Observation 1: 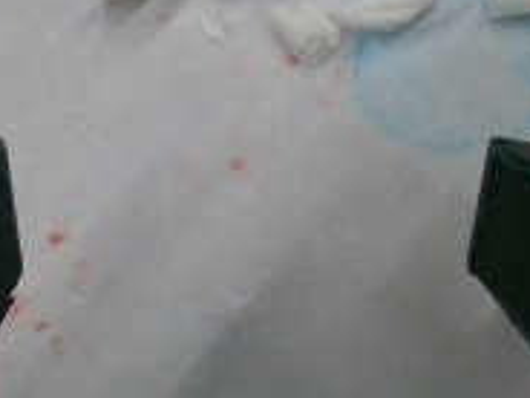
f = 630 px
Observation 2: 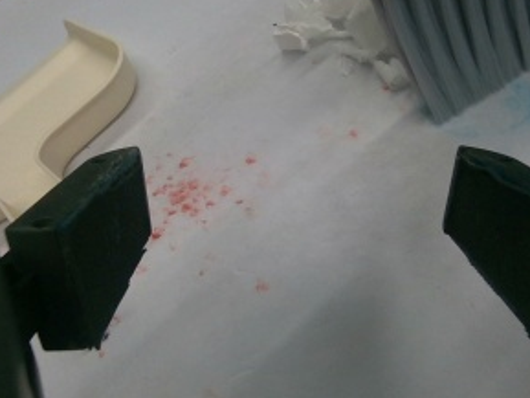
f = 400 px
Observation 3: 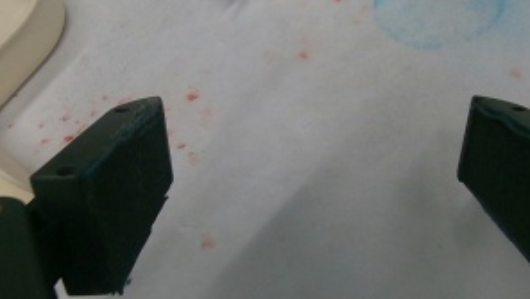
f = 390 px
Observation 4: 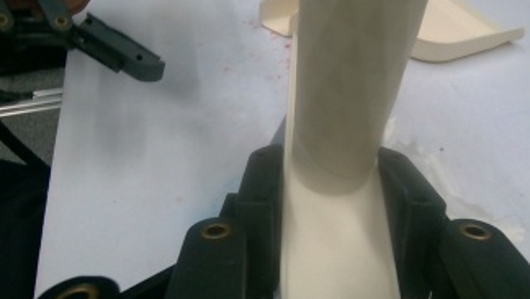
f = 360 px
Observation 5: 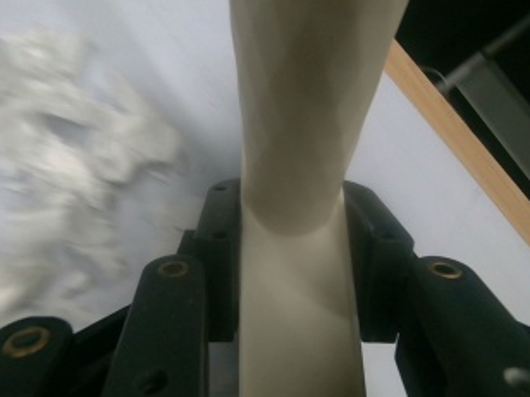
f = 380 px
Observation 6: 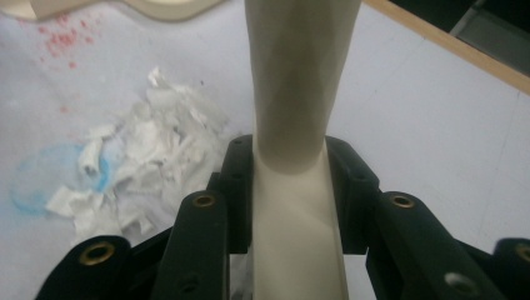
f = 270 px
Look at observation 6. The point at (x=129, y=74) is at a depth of 21.1 cm.
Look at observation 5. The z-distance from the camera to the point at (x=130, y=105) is 16.2 cm.
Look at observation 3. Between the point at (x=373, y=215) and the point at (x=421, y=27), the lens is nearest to the point at (x=373, y=215).
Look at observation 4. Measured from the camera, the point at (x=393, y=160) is 9.4 cm away.
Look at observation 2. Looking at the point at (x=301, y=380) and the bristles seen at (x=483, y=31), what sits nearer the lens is the point at (x=301, y=380).
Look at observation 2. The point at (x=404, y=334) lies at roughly 12.1 cm from the camera.
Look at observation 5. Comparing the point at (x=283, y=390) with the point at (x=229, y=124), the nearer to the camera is the point at (x=283, y=390).
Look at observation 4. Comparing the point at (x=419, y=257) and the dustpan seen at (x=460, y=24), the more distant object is the dustpan seen at (x=460, y=24).
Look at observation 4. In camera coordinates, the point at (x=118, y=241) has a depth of 17.8 cm.
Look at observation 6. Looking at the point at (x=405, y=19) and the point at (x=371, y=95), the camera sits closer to the point at (x=371, y=95).
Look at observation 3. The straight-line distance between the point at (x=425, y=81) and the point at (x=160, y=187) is 8.9 cm.
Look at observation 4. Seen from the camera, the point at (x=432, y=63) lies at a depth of 26.1 cm.
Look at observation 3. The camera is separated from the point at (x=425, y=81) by 12.4 cm.
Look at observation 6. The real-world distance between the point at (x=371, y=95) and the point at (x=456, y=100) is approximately 9.9 cm.
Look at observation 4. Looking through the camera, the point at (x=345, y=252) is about 7.9 cm away.
